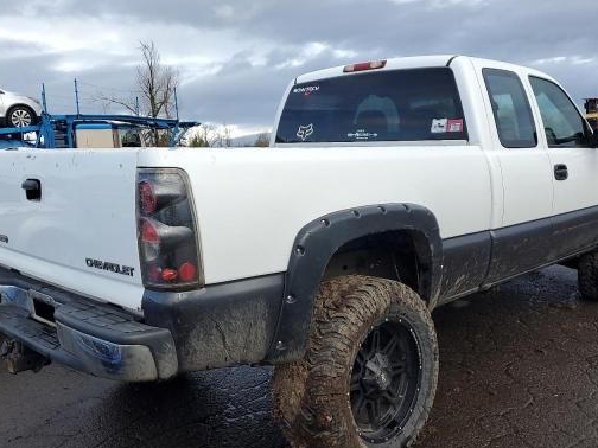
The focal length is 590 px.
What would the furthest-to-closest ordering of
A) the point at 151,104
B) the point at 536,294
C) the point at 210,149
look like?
1. the point at 151,104
2. the point at 536,294
3. the point at 210,149

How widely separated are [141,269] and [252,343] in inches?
20.0

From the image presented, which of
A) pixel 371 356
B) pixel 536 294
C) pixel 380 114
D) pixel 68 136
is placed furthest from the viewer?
pixel 68 136

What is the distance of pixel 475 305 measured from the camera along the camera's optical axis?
213 inches

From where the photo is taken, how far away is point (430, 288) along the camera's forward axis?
3.12 m

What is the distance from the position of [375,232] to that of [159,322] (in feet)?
3.56

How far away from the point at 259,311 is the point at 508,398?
6.48 ft

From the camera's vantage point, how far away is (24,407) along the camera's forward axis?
3.57 metres

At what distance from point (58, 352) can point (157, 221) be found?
0.77 metres

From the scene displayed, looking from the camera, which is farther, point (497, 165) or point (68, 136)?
point (68, 136)

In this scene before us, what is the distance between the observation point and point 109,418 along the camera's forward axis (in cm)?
340

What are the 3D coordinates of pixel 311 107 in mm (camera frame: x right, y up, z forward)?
(92, 864, 4387)

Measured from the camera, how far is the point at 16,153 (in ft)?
9.39

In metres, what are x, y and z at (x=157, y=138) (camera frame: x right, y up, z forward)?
(-3.75, 2.28, 15.68)

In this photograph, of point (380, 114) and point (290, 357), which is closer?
point (290, 357)

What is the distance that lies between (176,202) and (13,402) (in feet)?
7.81

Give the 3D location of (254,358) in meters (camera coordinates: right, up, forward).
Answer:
(-0.17, -0.52, 2.31)

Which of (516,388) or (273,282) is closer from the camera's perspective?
(273,282)

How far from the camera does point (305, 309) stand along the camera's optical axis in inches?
94.4

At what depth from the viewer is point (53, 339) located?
2.49 meters

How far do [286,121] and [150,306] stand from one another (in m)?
2.73

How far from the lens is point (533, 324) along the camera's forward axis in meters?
4.82

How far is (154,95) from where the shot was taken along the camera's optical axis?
28903 millimetres
